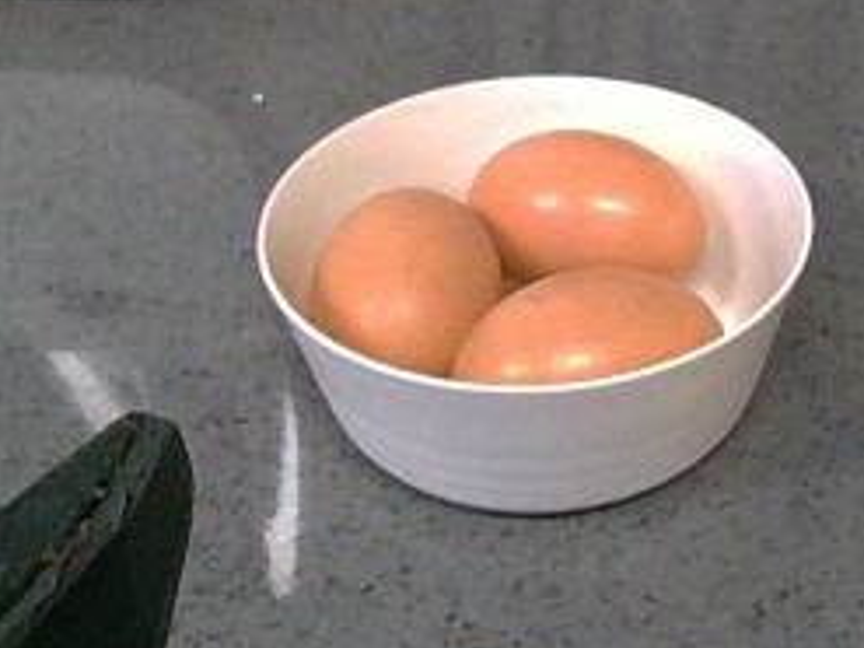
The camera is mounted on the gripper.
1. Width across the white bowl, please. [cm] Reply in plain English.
My estimate is 11.6 centimeters.
